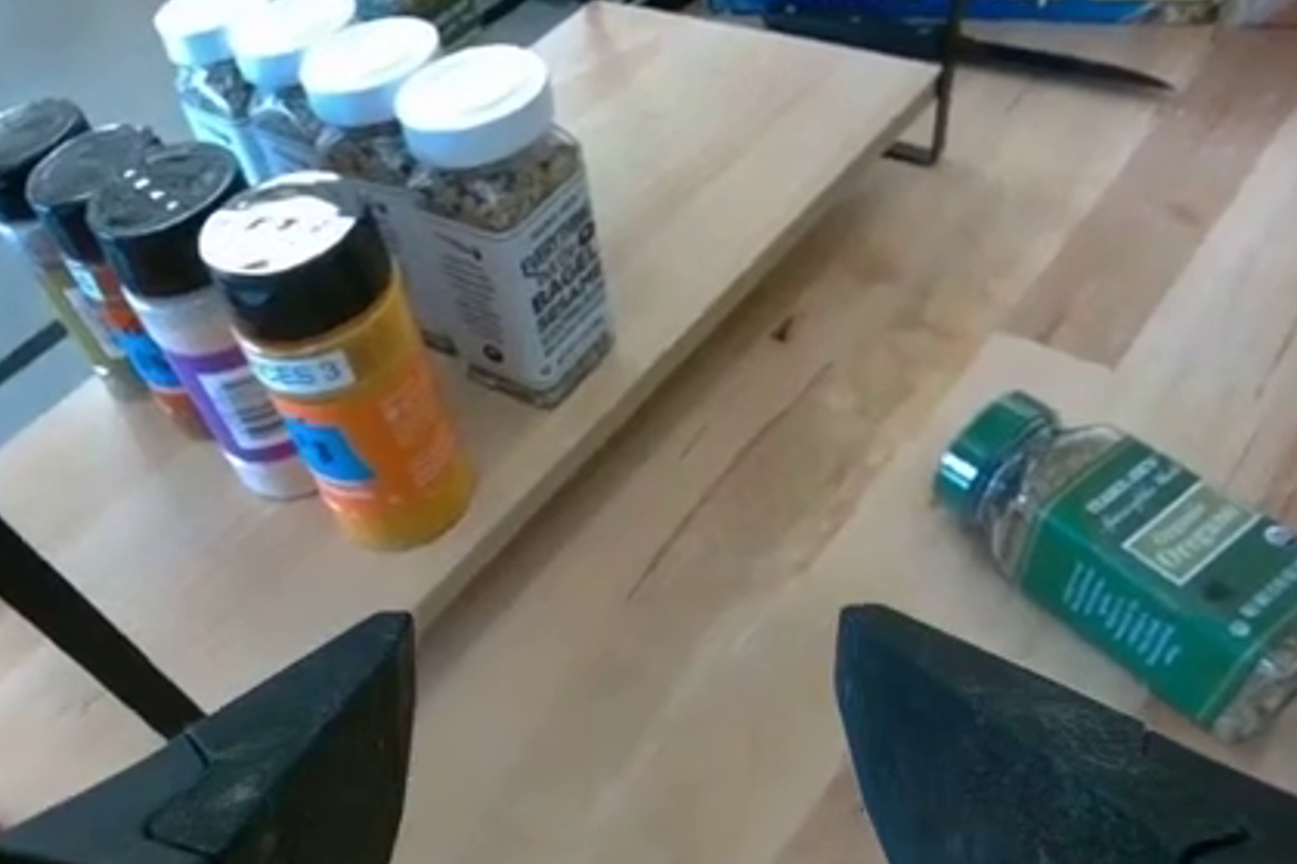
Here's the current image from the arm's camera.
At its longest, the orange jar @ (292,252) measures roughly 0.115 m.
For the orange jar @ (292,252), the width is 0.043 m.
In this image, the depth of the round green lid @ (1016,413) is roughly 0.309 m.
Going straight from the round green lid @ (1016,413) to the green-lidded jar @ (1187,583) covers 0.072 m.
